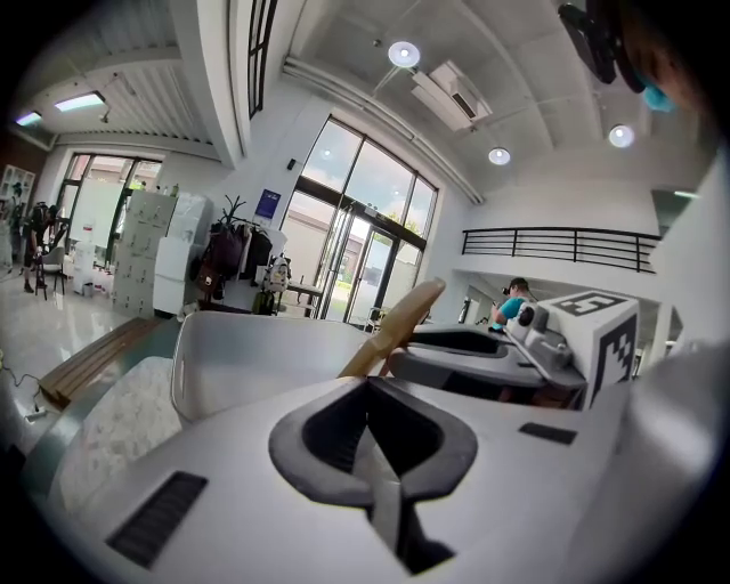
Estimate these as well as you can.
what depth is point x=512, y=199 at -> 3.67 meters
Farther one, point x=443, y=238 or point x=493, y=272? -> point x=443, y=238
What distance separates point x=471, y=313 from the camera? -> 5.85 meters
What's the camera's distance to point x=508, y=225? -> 3.80 meters
Check which of point x=267, y=309 and point x=367, y=289 is farther from the camera. -> point x=367, y=289
Point x=508, y=225 from point x=512, y=199, distance? -> 0.86 meters
